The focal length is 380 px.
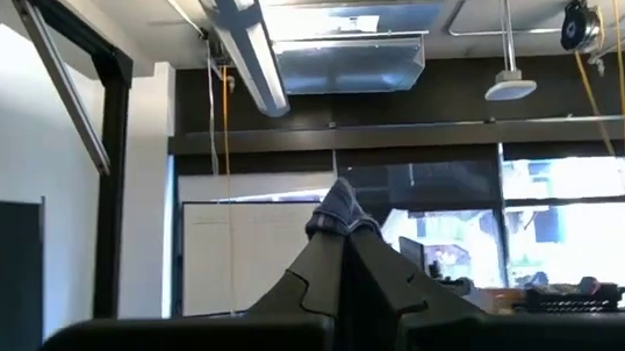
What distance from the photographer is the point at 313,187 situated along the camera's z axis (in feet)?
11.089

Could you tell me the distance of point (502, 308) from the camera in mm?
2439

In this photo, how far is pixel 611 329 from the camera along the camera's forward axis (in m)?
0.035

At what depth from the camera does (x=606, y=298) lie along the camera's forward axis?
7.272 feet

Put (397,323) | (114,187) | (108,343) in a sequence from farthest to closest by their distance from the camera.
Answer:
(114,187) → (397,323) → (108,343)

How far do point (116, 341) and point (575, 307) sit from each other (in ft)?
9.177

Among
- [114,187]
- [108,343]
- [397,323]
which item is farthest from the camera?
[114,187]

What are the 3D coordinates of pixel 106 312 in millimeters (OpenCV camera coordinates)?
(-344, 227, 620)

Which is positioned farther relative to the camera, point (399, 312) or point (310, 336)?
point (399, 312)

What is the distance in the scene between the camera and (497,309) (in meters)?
2.452

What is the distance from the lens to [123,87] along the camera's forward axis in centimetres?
72.5

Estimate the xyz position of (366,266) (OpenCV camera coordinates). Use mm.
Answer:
(11, 19, 77)

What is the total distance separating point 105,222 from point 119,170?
0.313 feet

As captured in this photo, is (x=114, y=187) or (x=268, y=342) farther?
(x=114, y=187)

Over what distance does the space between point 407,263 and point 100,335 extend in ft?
0.193

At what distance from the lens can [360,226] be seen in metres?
0.100

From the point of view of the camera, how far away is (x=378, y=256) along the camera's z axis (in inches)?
3.21

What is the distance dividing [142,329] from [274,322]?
0.48 inches

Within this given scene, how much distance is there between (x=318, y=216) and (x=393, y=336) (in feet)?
0.141

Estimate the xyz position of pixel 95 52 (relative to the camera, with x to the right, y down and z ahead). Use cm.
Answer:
(-40.5, -22.9, 69.6)

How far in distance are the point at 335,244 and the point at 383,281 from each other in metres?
0.021

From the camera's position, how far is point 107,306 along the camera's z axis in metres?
0.621
